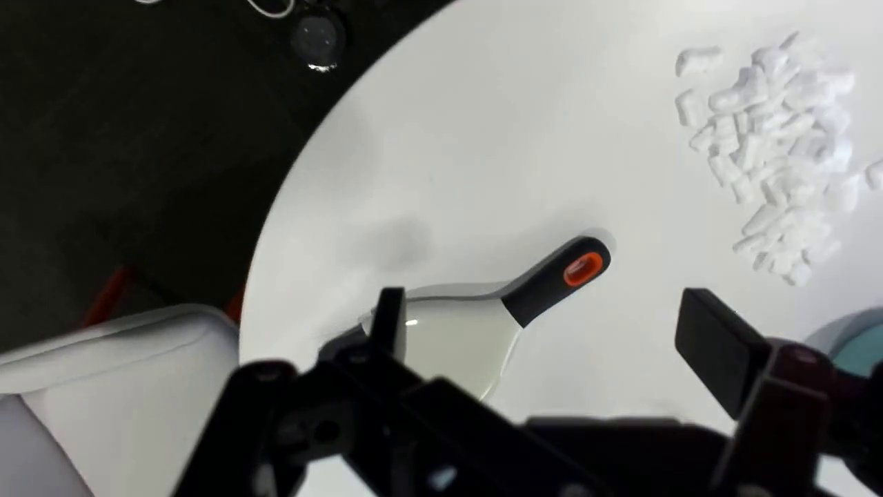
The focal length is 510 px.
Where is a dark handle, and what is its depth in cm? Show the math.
Location: (577, 263)
Edges: (509, 312), (604, 244)
Size in the image = sqrt((604 - 509)^2 + (312 - 244)^2) = 117 px
Physical size: about 10.0 cm
Distance = focal length * physical size / size in the image = 510 * 10.0 / 117 = 43.6 cm
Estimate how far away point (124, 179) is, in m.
1.225
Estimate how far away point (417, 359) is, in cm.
47.9
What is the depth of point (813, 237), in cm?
44.4
